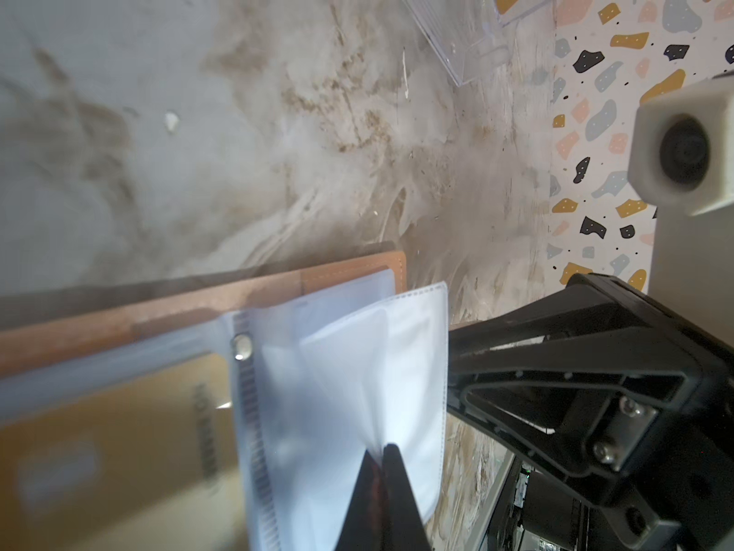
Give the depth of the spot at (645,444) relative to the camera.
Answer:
About 9.7 cm
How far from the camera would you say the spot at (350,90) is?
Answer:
About 11.6 cm
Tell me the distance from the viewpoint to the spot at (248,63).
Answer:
About 8.4 cm
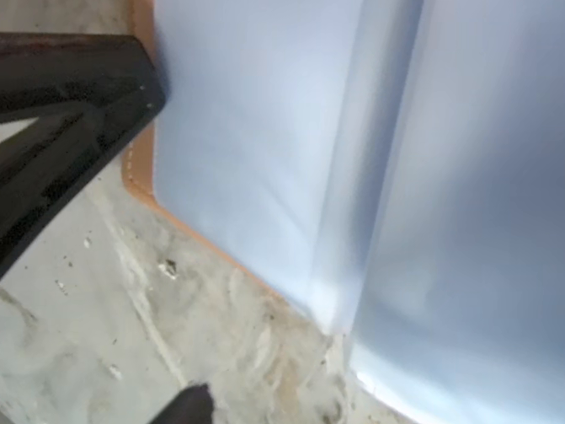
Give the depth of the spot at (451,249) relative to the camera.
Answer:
About 10.0 cm
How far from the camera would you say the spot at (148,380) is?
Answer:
About 20.3 cm
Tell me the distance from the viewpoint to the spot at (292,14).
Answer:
About 10.7 cm
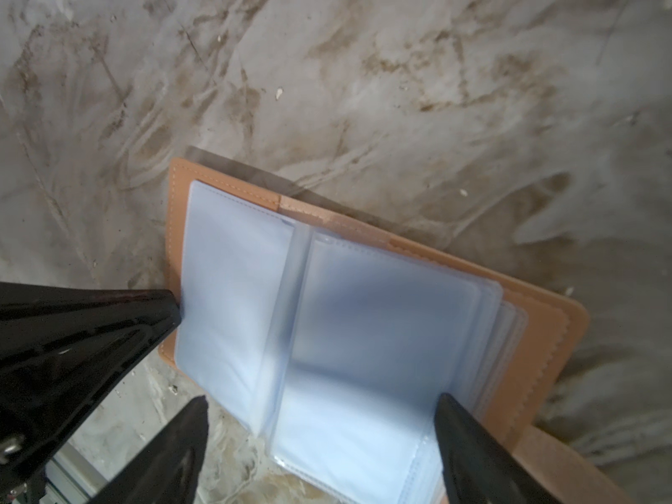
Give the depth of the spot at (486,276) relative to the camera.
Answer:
About 9.1 cm
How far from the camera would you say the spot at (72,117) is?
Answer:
About 15.4 cm
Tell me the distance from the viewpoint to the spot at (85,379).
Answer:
About 11.8 cm
